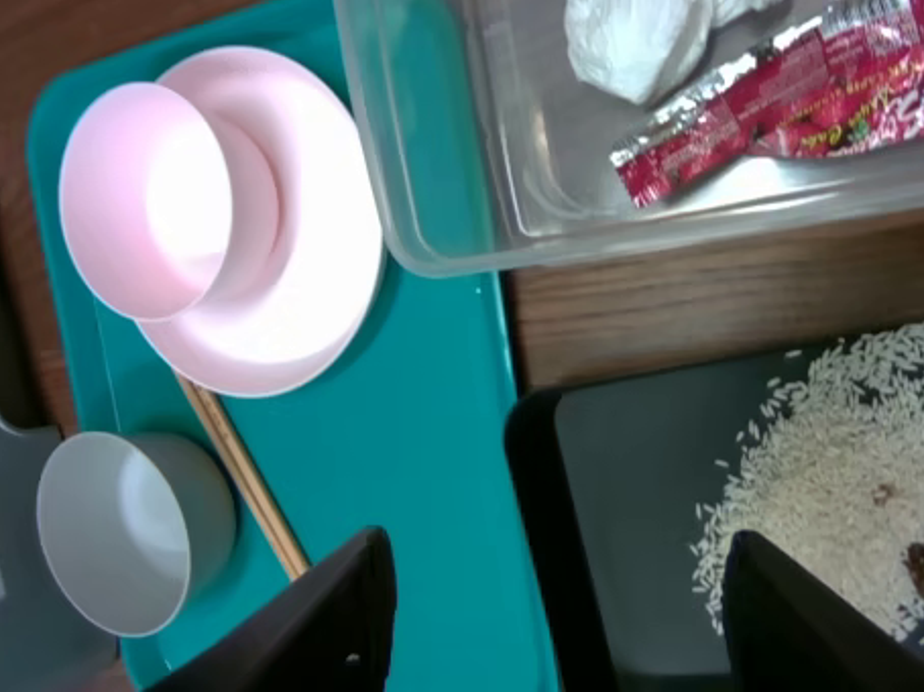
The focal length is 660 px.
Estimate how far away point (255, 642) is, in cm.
6.2
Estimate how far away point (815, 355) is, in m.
0.289
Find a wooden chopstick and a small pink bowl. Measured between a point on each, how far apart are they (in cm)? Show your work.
Wooden chopstick: at (206, 406), depth ≈ 39.5 cm
Small pink bowl: at (169, 214), depth ≈ 38.5 cm
Gap in the image plane ≈ 11.5 cm
Depth gap = 39.5 − 38.5 = 1.0 cm
Straight-line distance = √(gap in the image plane² + depth gap²) = √(11.5² + 1.0²) = 11.5 cm
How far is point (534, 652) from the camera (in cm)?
34.9
